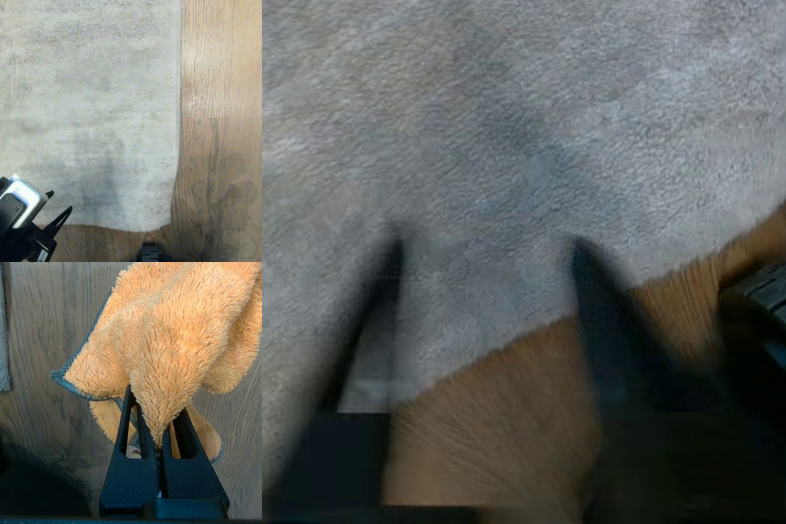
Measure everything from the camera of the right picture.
Query: Give me the depth of the spot at (574,227).
Result: 385 mm
Query: Report the depth value at the spot at (633,187).
Result: 382 mm
Query: Which of the spot at (296,378) and the spot at (396,93) is the camera farther from?
Result: The spot at (296,378)
Query: The spot at (721,277) and the spot at (505,236): which one is nearer to the camera?
Result: The spot at (505,236)
Query: depth of the spot at (409,211)
Result: 334 mm
Query: Measure the straight-line distance from the spot at (296,378) to the spot at (574,227).
Result: 227 mm
Query: How far apart, point to point, are the spot at (409,211) and the spot at (633,187)?
Result: 155 mm
